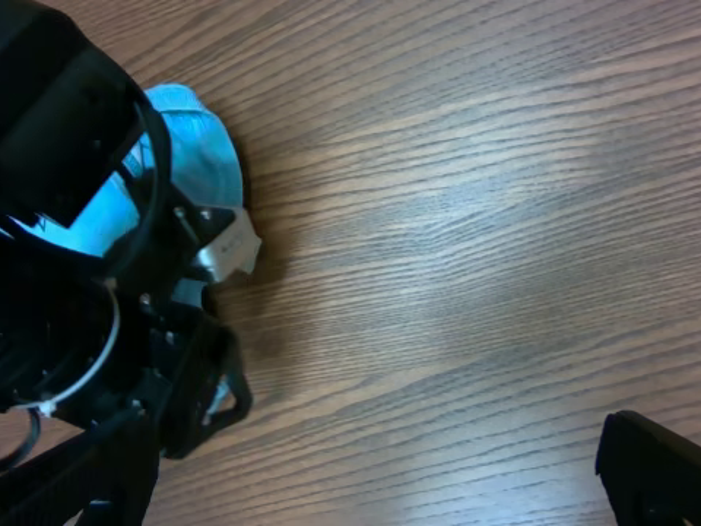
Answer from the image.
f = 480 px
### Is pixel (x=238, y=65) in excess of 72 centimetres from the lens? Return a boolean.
false

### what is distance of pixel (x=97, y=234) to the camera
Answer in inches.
12.0 inches

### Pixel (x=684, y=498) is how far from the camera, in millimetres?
68 millimetres

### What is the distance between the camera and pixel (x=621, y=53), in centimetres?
27.4 centimetres

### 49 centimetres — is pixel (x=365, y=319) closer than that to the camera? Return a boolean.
true

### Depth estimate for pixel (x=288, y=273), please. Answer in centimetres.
33.8 centimetres

